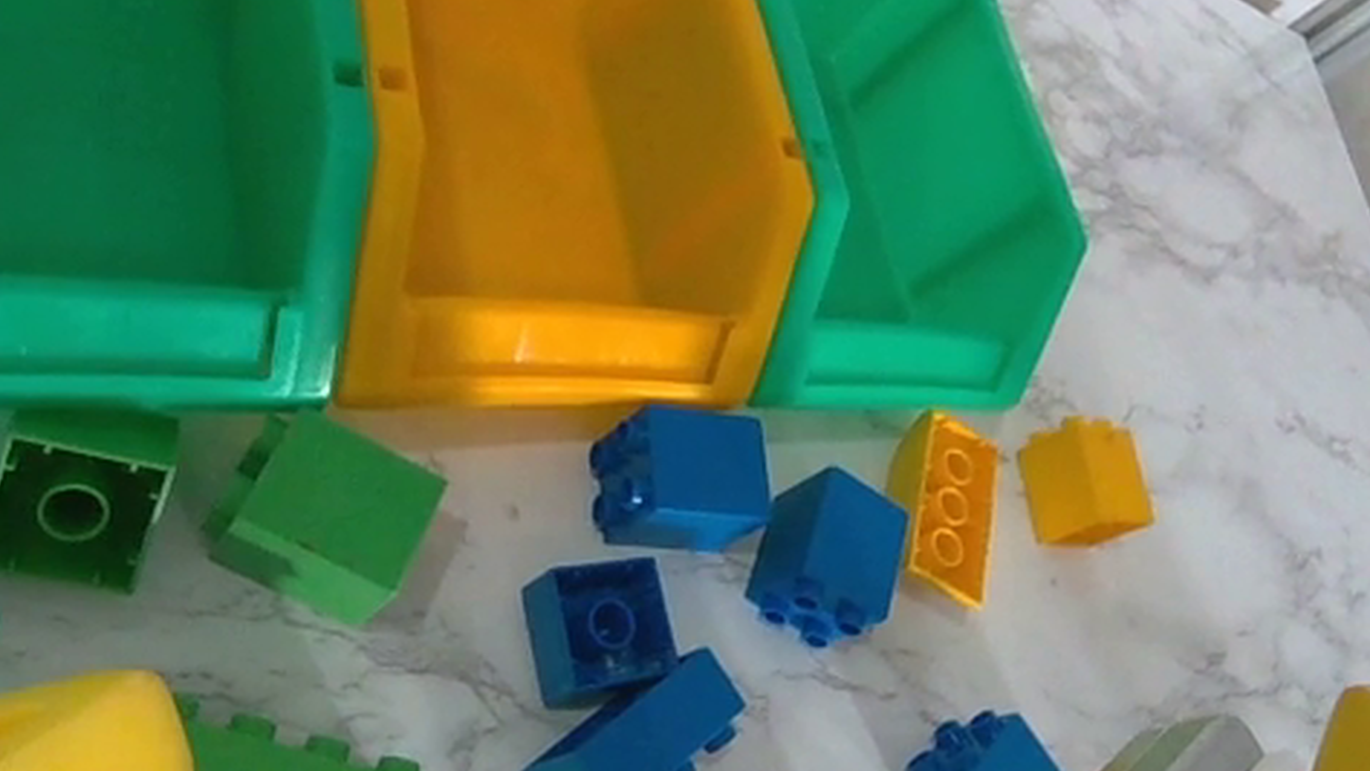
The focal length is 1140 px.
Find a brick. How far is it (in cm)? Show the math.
Position in the image: (677, 475)
Edges: (593, 477), (767, 477)
Span in pixels = 767 - 593 = 174 px
Actual span ≈ 5.0 cm
Distance = focal length · actual span / span in pixels = 1140 · 5.0 / 174 = 32.8 cm
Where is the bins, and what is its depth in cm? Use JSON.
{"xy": [686, 62], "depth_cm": 34.7}
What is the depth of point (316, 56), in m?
0.24
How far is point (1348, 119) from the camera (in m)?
0.84
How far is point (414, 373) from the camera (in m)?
0.27
